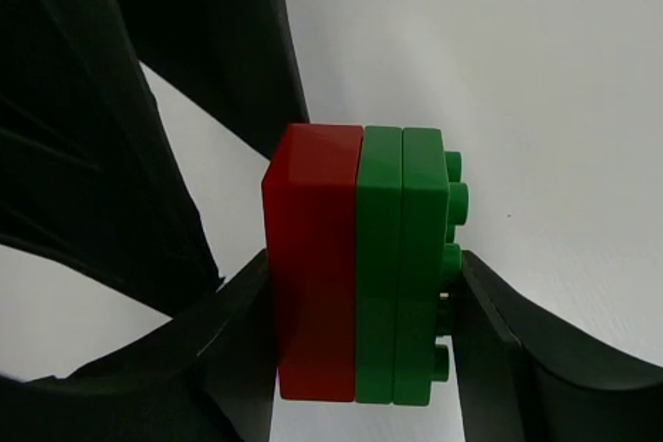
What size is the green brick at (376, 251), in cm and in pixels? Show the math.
True size ≈ 6.9 cm
Endpoints: (372, 403), (381, 127)
Size in pixels = √((381 − 372)² + (403 − 127)²) = 276 px
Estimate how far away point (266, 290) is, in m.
0.120
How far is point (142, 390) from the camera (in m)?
0.060
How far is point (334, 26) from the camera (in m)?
0.372
